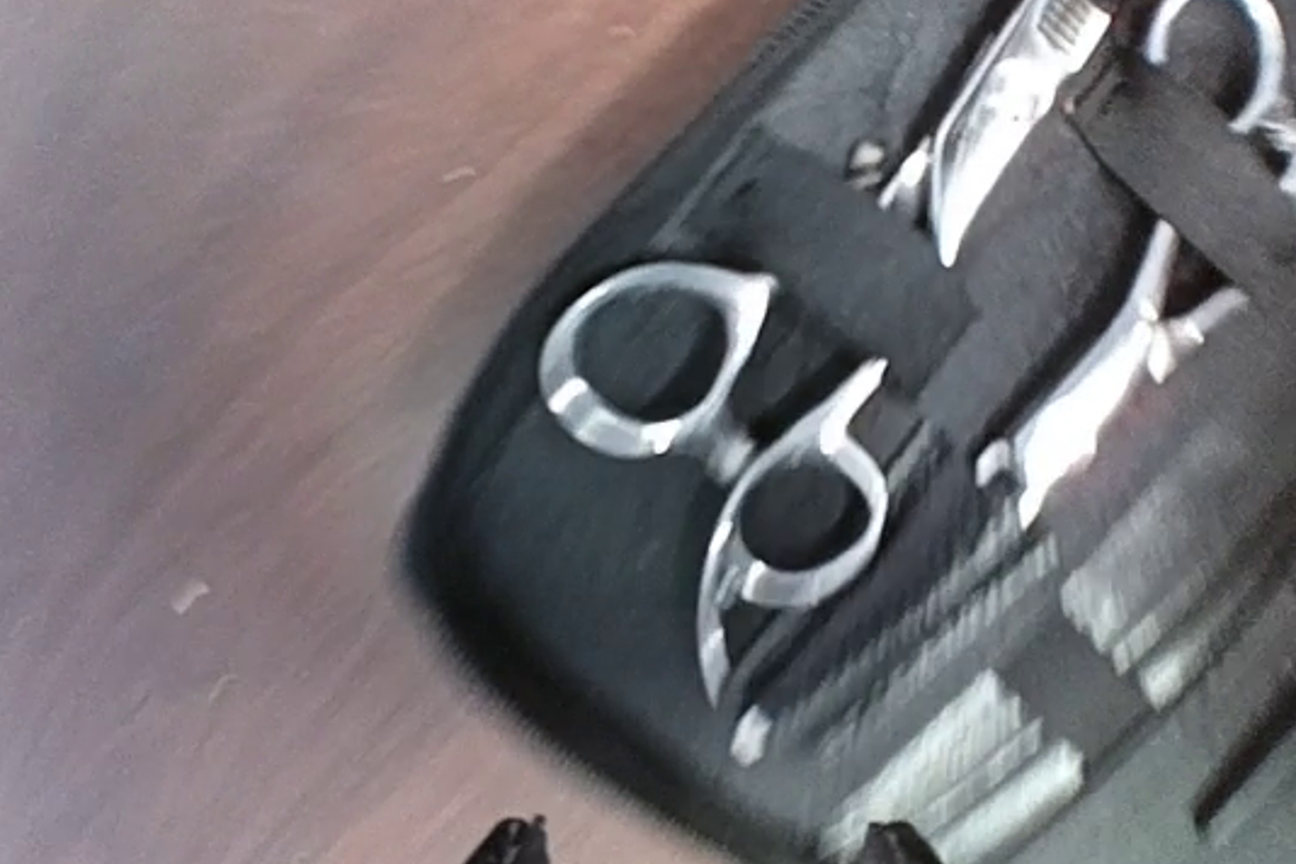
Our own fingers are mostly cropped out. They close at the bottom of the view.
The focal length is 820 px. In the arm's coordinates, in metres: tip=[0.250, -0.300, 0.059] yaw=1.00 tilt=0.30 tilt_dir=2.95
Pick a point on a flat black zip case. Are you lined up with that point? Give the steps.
Flat black zip case: at (629, 637)
Spot straight below the gripper: (733, 707)
Gap right in the image ≈ -0.018 m
Gap up in the image ≈ 0.012 m
Image right, in the arm's axes = (cos(yaw), sin(yaw)) = (cos(1.00), sin(1.00)) = (0.540, 0.841)
Image up, in the arm's axes = (-sin(yaw), cos(yaw)) = (-0.841, 0.540)
Move = gap right × image right + gap up × image up = -0.018 × (0.540, 0.841) + 0.012 × (-0.841, 0.540) = (-0.020, -0.009) m
New position = tip + move = (0.250, -0.300) + (-0.020, -0.009) = (0.230, -0.309) m
Length of the move = √((-0.020)² + (-0.009)²) = 0.022 m
Lined up (within 0.02 m)? 0.022 ≥ 0.02, so no
